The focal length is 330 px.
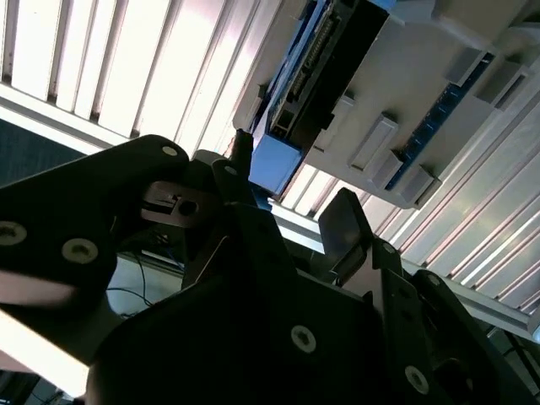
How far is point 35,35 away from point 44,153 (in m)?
1.15

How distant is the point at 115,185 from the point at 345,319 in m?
0.07

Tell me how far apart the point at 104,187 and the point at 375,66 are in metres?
0.26

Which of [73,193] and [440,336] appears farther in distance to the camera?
[440,336]

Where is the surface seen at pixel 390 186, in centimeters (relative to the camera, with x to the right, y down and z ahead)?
(11.2, -1.2, 30.9)

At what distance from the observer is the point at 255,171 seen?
168mm

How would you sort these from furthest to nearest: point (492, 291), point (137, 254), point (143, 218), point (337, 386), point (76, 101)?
point (137, 254) → point (492, 291) → point (76, 101) → point (143, 218) → point (337, 386)

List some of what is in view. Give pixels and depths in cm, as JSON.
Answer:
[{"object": "circuit board", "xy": [306, 67], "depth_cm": 14.6}]

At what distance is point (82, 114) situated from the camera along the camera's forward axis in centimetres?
31.4

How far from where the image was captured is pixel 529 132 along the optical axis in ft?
1.03

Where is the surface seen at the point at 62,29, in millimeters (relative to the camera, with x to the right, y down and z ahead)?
(-172, -143, 276)

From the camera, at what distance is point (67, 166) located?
0.08 meters

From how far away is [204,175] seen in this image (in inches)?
4.22

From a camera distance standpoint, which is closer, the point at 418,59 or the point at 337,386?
the point at 337,386

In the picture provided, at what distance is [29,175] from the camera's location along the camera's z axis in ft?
4.20

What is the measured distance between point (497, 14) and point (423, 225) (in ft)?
0.87

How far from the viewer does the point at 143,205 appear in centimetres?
9.7

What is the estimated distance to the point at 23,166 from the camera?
1266 millimetres
